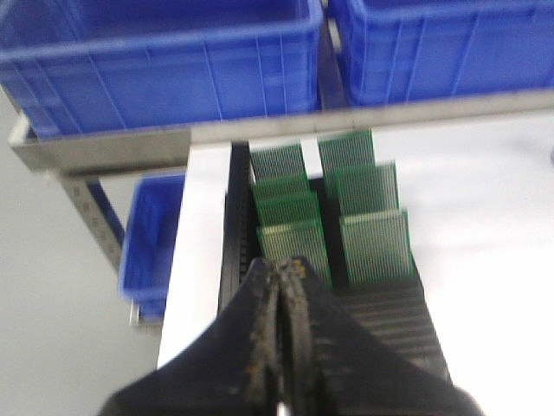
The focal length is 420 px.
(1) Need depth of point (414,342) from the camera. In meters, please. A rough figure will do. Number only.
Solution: 0.36
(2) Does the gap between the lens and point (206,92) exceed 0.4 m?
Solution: yes
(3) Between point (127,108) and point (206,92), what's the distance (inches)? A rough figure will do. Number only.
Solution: 4
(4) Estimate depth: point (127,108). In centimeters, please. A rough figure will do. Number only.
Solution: 59
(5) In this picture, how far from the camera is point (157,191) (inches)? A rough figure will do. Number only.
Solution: 44
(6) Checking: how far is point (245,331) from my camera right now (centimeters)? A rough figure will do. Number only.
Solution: 8
